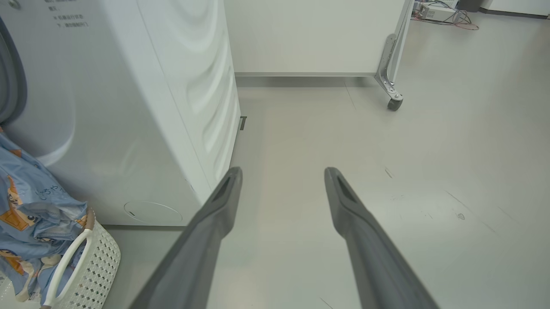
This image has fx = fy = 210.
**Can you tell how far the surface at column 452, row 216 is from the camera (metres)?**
0.482

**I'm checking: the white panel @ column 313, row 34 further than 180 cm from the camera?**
No

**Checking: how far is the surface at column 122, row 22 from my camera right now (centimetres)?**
18.3

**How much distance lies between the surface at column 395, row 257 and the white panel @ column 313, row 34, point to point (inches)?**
34.8

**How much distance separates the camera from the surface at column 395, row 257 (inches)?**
2.5

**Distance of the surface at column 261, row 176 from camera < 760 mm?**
Yes

